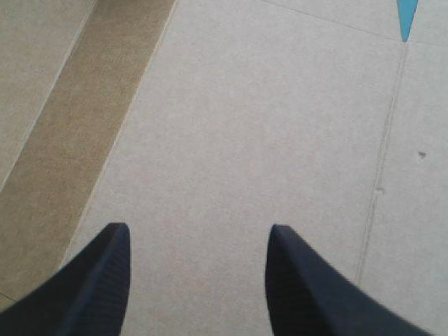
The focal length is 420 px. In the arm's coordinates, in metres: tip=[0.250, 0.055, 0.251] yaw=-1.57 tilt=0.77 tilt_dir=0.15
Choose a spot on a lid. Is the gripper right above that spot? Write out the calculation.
Lid: at (280, 112)
Where the gripper would land: (229, 291)
Gap right in the picture ≈ 0.041 m
Gap up in the picture ≈ 0.130 m
Picture right, in the arm's axes = (cos(yaw), sin(yaw)) = (cos(-1.57), sin(-1.57)) = (0.001, -1.000)
Picture up, in the arm's axes = (-sin(yaw), cos(yaw)) = (1.000, 0.001)
Move = gap right · picture right + gap up · picture up = 0.041 · (0.001, -1.000) + 0.130 · (1.000, 0.001) = (0.130, -0.041) m
Goal = tip + move = (0.250, 0.055) + (0.130, -0.041) = (0.380, 0.014) m
Distance to move = √(0.130² + (-0.041)²) = 0.136 m
Lined up (within 0.02 m)? 0.136 ≥ 0.02, so no
